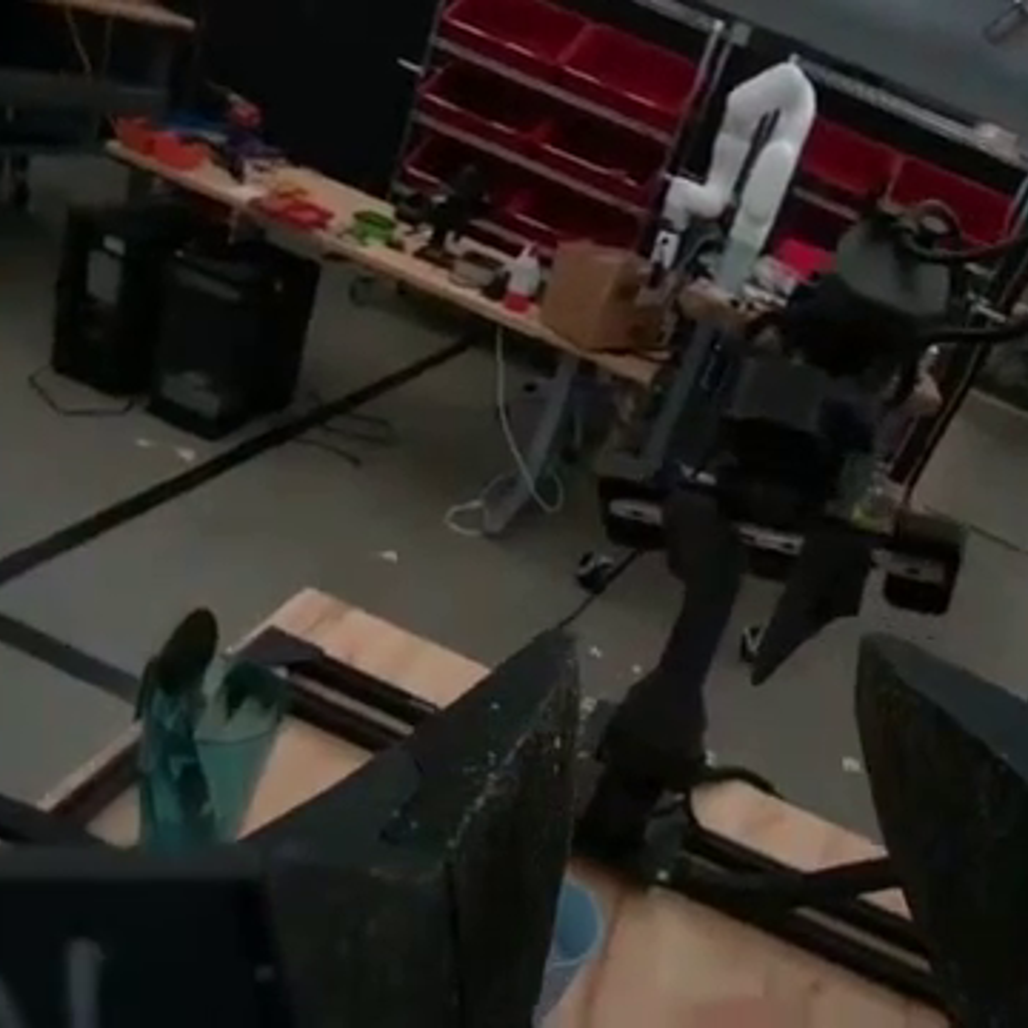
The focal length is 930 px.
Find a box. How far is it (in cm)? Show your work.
Position in the image: (595, 312)
Edges: (601, 247), (601, 349)
Apparent size = 349 - 247 = 102 px
Actual size ~ 28.6 cm
Distance = focal length * actual size / apparent size = 930 * 28.6 / 102 = 260.8 cm
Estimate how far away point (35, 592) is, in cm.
200.9
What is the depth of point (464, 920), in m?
0.061
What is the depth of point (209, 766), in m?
0.589
